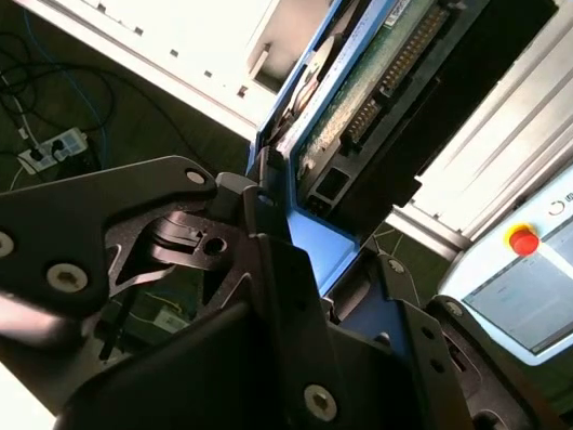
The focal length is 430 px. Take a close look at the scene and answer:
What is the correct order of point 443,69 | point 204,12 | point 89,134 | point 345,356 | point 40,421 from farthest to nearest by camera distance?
point 89,134, point 204,12, point 443,69, point 345,356, point 40,421

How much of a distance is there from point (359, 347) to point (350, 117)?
2.64 inches

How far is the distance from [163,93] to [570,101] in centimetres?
107.9

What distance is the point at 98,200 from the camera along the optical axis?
85mm

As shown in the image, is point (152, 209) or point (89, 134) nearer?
point (152, 209)

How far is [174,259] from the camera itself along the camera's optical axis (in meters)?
0.11

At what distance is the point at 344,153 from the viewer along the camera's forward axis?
0.419ft

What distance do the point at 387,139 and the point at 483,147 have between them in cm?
41.9

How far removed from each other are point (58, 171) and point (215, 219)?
144.8 cm

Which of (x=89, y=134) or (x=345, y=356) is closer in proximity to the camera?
(x=345, y=356)

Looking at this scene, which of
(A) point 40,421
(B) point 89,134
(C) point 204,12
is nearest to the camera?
(A) point 40,421

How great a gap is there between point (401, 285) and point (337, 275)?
0.02 meters

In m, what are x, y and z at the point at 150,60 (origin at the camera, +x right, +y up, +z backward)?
(-0.141, 0.160, -0.440)

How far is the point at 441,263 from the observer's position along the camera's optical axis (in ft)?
5.31

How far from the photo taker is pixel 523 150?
0.49 m

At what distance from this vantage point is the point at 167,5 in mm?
416

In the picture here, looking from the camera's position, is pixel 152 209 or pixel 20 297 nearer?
pixel 20 297

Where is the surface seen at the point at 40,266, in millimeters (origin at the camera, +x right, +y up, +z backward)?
(-39, -8, -66)

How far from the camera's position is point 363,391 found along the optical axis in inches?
3.18

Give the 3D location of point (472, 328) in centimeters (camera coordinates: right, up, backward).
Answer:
(5.1, -3.1, -11.7)

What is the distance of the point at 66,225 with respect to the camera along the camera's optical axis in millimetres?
75

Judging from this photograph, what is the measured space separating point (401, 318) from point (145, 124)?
133.6cm

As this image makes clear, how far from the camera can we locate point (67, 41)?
1.20 meters
